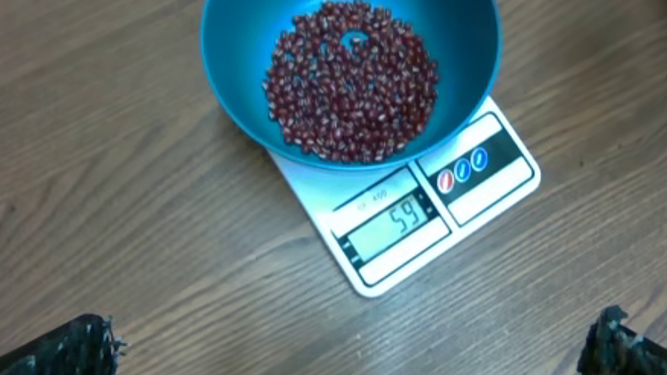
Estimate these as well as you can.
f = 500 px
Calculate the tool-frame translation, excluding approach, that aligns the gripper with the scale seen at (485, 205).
Go 3.5 in to the right and 3.8 in down.

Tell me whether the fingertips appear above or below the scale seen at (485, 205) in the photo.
In the photo, the fingertips are below the scale seen at (485, 205).

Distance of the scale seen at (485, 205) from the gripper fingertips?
About 10.1 in straight-line.

